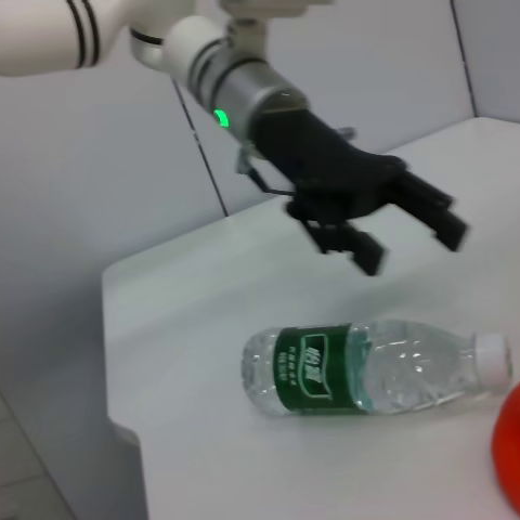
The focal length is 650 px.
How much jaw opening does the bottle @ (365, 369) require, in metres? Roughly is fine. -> From the image, the width of the bottle @ (365, 369) is estimated at 0.06 m.
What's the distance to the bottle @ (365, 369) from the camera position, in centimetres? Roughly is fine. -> The bottle @ (365, 369) lies at roughly 42 cm from the camera.
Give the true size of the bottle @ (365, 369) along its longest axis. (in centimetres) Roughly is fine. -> The true length of the bottle @ (365, 369), not its pixel size, is 18 cm.
